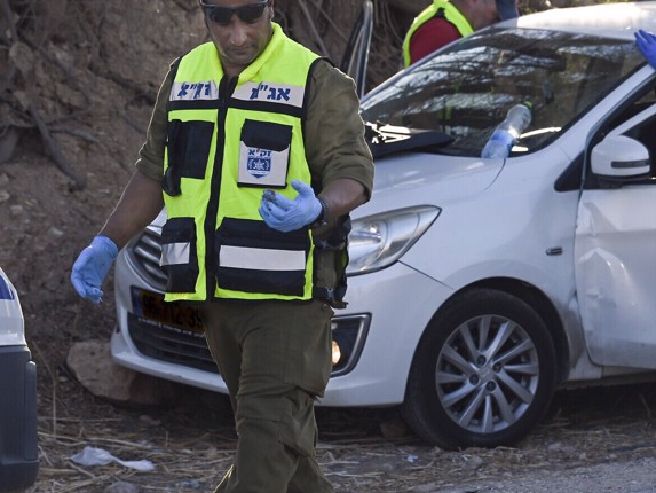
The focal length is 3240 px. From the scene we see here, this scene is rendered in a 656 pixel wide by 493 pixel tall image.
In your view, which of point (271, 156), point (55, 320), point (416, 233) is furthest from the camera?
point (55, 320)

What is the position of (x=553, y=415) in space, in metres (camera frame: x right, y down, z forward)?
(1.05, 0.79, 15.02)

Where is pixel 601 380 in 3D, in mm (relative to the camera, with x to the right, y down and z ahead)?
(1198, 584, 14141)

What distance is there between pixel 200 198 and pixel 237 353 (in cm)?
53

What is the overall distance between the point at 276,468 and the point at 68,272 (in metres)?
9.45

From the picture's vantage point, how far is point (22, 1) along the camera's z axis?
20147 millimetres

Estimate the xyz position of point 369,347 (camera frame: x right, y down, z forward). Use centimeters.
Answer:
(16, 40, 1289)

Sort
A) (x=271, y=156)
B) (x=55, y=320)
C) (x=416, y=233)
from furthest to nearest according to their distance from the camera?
(x=55, y=320), (x=416, y=233), (x=271, y=156)

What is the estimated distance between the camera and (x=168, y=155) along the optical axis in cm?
870

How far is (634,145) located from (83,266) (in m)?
4.98

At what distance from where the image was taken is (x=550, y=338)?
44.6ft

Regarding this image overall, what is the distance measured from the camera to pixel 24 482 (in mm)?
9013

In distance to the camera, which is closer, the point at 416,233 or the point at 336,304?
the point at 336,304

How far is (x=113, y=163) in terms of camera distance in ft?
65.3

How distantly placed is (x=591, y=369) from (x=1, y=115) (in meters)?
6.44

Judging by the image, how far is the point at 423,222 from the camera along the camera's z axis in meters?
13.2

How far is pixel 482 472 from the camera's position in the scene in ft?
42.4

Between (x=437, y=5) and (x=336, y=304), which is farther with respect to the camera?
(x=437, y=5)

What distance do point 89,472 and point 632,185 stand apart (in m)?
2.54

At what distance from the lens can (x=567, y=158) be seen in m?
13.7

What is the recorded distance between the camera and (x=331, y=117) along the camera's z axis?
8.50 m

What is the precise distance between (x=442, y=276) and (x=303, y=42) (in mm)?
9732

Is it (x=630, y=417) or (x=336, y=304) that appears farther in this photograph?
(x=630, y=417)
